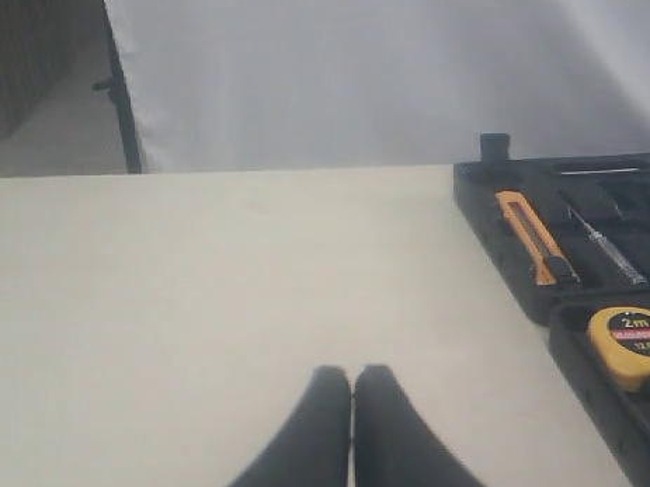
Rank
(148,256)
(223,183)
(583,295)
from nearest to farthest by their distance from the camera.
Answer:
(583,295) → (148,256) → (223,183)

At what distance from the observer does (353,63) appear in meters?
0.715

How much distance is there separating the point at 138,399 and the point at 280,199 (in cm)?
26.1

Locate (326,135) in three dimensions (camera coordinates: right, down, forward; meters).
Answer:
(0.002, -0.118, 0.753)

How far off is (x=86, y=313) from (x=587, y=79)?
539mm

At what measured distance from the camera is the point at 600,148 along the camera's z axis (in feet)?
2.452

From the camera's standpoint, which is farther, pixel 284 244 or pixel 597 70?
pixel 597 70

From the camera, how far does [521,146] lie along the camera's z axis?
757mm

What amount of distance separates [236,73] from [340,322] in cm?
35.6

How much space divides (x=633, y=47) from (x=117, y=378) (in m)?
0.594

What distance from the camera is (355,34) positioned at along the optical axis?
0.700m

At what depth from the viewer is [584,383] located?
37.9 cm

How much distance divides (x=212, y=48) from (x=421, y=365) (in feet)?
1.403

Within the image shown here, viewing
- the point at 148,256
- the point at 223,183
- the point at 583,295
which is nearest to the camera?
the point at 583,295

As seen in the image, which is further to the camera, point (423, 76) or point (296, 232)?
point (423, 76)

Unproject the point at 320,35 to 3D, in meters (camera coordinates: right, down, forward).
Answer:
(-0.004, -0.210, 0.700)

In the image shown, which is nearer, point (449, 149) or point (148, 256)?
point (148, 256)

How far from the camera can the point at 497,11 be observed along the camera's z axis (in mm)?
692

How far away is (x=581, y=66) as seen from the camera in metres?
0.706

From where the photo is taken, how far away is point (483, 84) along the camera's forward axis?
72.5 cm

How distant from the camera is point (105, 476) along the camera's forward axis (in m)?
0.359

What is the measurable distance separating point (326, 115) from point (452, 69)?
0.463ft

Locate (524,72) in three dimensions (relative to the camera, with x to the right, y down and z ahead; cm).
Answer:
(20.8, -17.9, 71.6)
